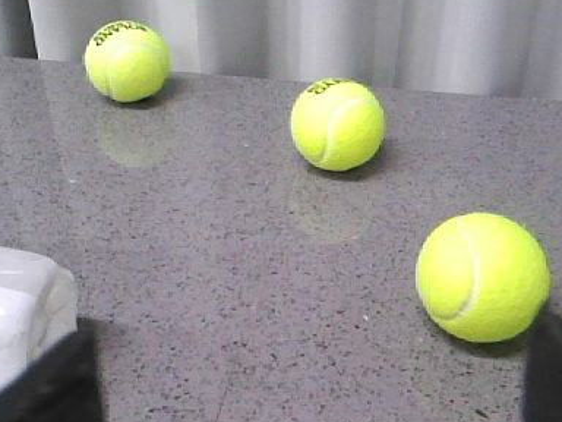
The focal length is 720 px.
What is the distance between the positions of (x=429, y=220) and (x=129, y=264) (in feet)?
0.639

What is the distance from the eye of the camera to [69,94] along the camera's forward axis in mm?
627

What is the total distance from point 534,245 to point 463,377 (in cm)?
7.6

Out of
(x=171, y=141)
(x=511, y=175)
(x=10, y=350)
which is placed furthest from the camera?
(x=171, y=141)

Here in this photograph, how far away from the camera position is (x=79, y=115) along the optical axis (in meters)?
0.596

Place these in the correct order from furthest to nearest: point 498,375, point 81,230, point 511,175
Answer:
point 511,175, point 81,230, point 498,375

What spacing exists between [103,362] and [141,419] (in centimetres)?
4.2

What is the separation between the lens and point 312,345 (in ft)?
1.259

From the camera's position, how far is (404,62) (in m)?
0.673

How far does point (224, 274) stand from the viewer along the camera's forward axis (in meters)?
0.430

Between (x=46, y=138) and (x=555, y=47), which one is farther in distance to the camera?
(x=555, y=47)

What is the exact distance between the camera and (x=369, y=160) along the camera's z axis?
21.24 inches

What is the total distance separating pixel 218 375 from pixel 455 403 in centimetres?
11.7

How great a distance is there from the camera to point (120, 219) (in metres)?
0.476

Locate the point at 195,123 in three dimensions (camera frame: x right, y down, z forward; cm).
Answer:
(-7.0, -7.1, 58.5)

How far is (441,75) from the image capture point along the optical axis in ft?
2.154

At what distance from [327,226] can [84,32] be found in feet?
1.175

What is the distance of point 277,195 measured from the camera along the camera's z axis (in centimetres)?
49.9

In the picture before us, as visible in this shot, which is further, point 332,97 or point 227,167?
point 227,167

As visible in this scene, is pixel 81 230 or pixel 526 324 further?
pixel 81 230

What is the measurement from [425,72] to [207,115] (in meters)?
0.213

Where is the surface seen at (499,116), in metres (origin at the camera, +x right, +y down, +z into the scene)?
(0.184, -0.079, 0.600)

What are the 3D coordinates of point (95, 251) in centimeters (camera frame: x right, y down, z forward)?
(-11.4, 2.4, 44.9)
